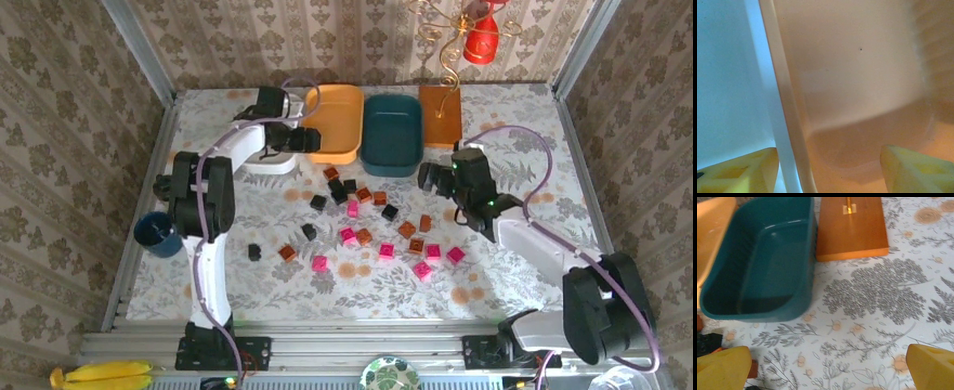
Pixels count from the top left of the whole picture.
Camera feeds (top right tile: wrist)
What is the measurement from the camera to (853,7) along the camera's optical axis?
0.494 ft

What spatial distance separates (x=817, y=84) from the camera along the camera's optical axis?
12.9 centimetres

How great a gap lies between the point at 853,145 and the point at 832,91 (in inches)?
1.94

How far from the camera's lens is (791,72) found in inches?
4.82

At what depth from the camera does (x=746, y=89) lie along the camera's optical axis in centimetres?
11.4

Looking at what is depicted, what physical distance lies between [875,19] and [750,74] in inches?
5.06

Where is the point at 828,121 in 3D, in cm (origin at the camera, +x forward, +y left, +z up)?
(12.9, -0.1, -2.1)

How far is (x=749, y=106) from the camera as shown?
113mm

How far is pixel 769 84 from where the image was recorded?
0.116 meters

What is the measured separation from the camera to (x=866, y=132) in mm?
139

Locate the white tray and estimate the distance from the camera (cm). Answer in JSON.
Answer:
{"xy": [729, 80], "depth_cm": 11.2}

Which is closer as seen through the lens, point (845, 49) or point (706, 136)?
point (706, 136)

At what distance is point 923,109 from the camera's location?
16.2 cm

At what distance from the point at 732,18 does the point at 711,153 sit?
99mm

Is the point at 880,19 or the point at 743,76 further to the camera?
the point at 880,19

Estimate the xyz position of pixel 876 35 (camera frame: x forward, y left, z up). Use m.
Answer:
(0.153, -0.049, 0.060)

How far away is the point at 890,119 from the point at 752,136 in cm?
11.9

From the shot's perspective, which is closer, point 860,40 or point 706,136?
point 706,136
